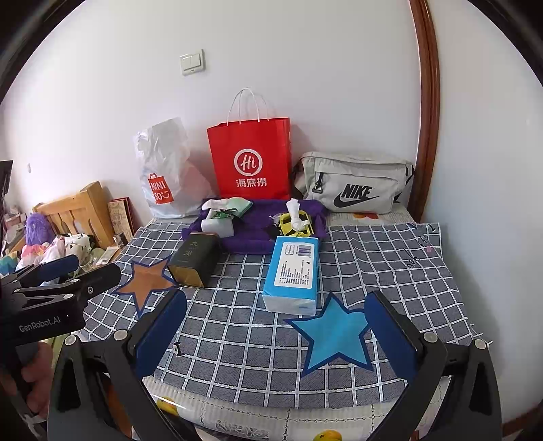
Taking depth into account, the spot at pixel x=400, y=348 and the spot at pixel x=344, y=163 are 577 mm apart.
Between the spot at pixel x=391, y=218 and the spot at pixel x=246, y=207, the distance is 456 mm.
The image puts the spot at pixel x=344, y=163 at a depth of 566 mm.
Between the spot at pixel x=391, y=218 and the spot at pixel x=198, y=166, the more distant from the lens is the spot at pixel x=198, y=166.
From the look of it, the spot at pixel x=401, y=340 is 66 mm from the camera.
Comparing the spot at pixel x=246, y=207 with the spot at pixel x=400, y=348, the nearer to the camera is the spot at pixel x=400, y=348.
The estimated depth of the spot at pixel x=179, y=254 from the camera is 417 mm.
